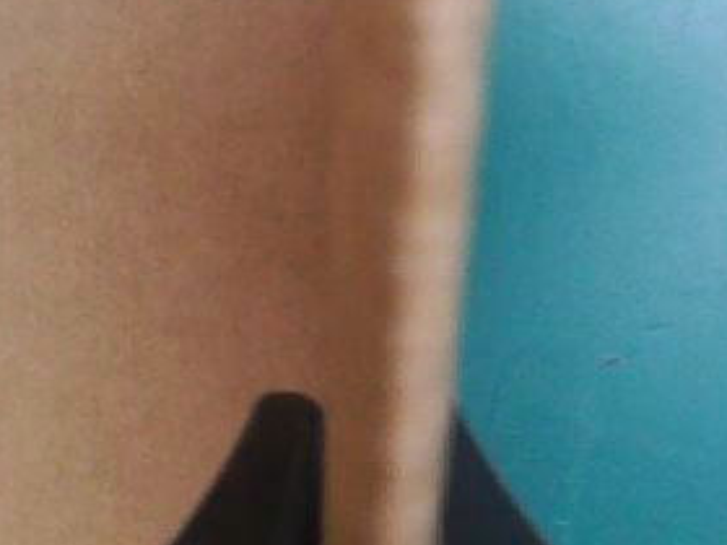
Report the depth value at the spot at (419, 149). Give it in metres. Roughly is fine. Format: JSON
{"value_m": 0.17}
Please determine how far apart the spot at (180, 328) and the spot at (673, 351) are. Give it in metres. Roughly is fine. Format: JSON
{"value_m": 0.07}
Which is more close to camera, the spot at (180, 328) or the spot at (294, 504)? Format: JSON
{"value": "spot at (294, 504)"}
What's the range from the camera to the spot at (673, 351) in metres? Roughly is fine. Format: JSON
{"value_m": 0.19}
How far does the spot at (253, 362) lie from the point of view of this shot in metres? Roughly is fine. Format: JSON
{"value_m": 0.19}
